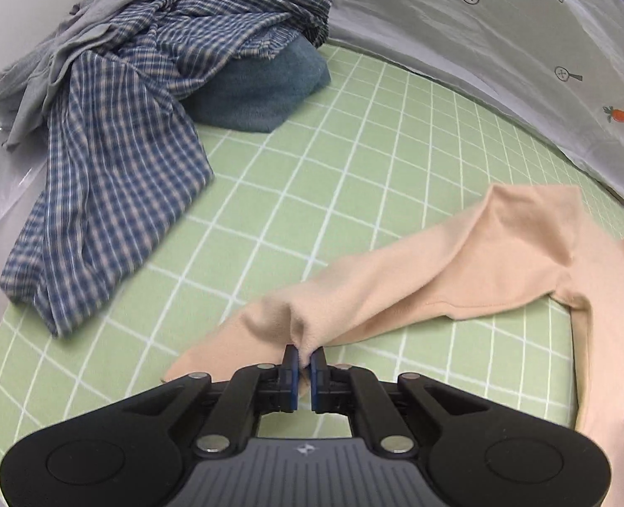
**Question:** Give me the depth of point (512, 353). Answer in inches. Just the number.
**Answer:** 8.0

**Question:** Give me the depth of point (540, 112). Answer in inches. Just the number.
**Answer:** 15.3

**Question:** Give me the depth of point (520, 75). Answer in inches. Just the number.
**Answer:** 14.2

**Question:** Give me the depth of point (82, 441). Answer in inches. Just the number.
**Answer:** 1.8

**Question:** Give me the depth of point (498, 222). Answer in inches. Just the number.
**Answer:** 9.9

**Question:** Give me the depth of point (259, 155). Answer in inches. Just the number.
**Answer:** 10.3

